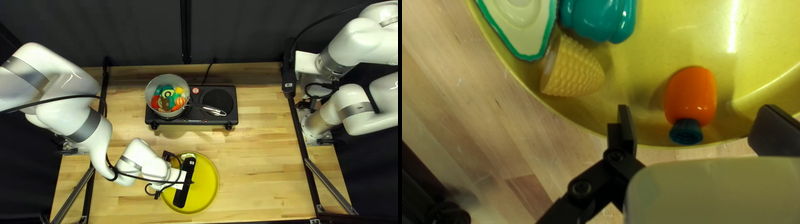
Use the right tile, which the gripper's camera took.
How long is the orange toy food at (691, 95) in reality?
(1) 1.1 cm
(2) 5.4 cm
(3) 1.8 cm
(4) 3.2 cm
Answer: (2) 5.4 cm
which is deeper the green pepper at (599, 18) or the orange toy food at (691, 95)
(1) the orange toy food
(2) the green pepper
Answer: (1) the orange toy food
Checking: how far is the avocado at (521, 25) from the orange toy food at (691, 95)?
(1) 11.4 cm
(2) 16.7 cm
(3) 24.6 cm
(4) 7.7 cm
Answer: (1) 11.4 cm
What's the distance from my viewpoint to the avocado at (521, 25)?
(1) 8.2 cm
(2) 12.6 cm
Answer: (2) 12.6 cm
